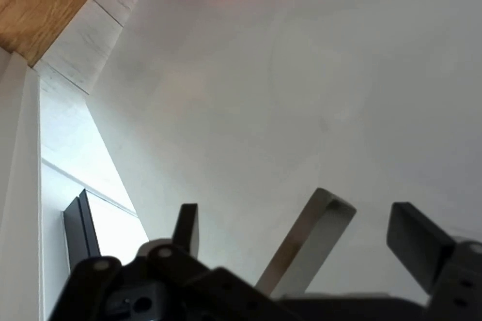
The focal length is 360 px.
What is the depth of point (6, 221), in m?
0.278
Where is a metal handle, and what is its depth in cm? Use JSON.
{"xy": [309, 241], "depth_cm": 16.6}
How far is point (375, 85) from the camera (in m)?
0.254
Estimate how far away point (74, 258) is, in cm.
57.3
